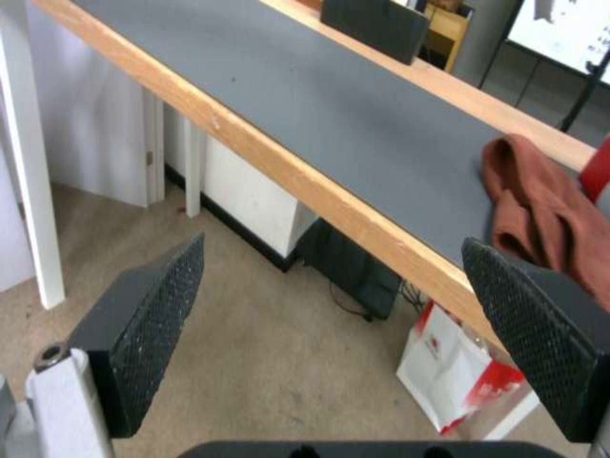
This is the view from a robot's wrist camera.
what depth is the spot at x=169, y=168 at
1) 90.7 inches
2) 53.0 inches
2)
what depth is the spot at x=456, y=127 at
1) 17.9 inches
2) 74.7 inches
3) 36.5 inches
1)
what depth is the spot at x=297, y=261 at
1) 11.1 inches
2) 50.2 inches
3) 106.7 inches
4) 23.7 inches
2)
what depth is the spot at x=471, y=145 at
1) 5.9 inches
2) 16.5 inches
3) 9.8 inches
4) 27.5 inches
2)
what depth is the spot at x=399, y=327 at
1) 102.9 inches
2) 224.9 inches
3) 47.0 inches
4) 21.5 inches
3)
